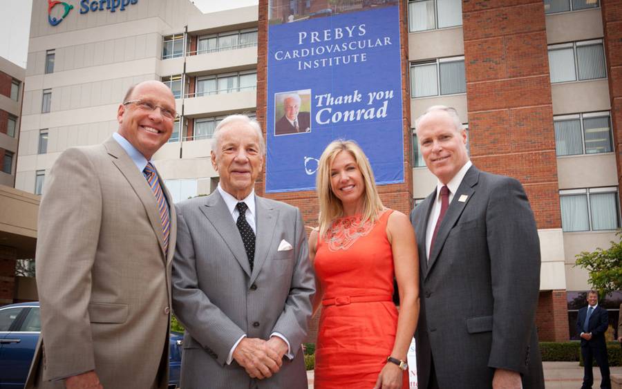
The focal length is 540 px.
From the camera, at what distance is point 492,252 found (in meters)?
3.03

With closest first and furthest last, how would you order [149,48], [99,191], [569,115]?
1. [99,191]
2. [569,115]
3. [149,48]

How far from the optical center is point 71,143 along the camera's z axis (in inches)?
1284

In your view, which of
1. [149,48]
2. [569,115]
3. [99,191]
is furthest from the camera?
[149,48]

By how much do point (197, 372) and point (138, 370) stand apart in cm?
38

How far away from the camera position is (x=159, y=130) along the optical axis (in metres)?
3.28

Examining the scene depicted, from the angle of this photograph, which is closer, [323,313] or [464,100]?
[323,313]

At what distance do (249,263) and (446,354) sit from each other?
127 cm

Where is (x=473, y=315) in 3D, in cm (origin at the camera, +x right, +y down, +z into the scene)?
(93, 69, 308)

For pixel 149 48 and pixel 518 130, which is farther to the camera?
pixel 149 48

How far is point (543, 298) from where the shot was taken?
19.8 m

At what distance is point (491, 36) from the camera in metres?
21.2

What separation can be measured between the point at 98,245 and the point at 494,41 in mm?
21218

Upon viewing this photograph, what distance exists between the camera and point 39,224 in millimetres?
2605

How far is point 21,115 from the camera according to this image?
3703cm

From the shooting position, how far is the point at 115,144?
123 inches

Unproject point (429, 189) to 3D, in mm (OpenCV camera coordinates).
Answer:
(4675, -191, 21312)

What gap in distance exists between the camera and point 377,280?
11.6 feet

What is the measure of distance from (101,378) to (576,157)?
2116 centimetres

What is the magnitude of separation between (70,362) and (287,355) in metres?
1.16

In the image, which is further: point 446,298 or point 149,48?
point 149,48

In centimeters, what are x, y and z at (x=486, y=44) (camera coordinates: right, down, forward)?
(693, -591, 2130)

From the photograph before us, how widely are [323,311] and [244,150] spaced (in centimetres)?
121
